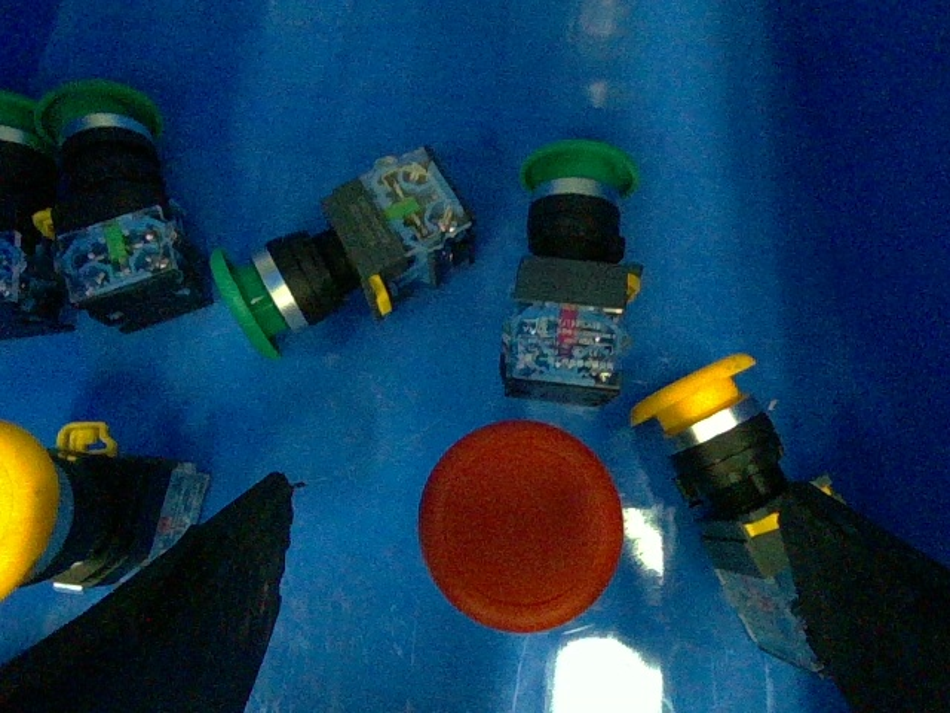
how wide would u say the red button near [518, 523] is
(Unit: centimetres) About 3.8 centimetres, judging by the image.
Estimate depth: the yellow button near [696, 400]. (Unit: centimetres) 16.1 centimetres from the camera.
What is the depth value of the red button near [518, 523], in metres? 0.110 metres, roughly.
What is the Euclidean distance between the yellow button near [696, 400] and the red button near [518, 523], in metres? About 0.075 metres apart.
